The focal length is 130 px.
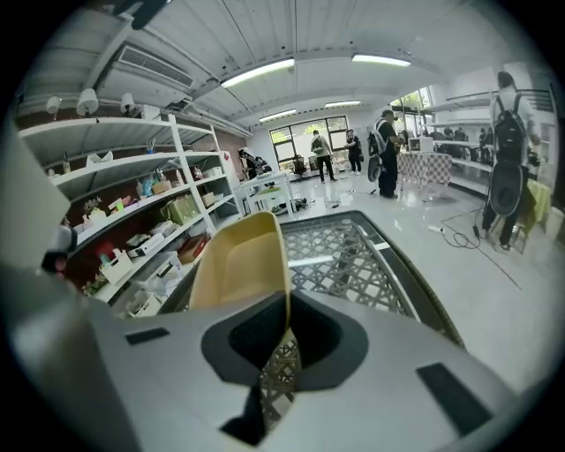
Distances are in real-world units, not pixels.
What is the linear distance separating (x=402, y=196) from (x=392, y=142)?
3.266 feet

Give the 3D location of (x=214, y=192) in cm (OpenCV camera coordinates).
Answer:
(-144.7, -63.2, 242.9)

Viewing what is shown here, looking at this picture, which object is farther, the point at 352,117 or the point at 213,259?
the point at 352,117

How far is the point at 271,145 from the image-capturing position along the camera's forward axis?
16.645ft

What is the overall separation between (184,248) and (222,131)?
12.369 feet

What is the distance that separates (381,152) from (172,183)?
118.55 inches

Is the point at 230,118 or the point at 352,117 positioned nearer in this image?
the point at 230,118

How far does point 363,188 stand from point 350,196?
614mm

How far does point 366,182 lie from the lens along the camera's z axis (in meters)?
3.190

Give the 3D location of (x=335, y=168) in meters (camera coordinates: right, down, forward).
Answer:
(2.151, -2.546, 5.556)

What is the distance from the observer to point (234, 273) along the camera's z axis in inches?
6.32

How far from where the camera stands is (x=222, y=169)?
224.4 cm

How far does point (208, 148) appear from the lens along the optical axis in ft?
8.373

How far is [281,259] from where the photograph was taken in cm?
15.4

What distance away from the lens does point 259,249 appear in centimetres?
17.3

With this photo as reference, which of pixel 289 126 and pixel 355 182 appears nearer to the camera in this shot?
pixel 355 182

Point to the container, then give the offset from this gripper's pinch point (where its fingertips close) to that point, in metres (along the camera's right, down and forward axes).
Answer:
(236, 265), offset (-0.062, 0.002, 0.061)

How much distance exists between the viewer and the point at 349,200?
2.342 metres
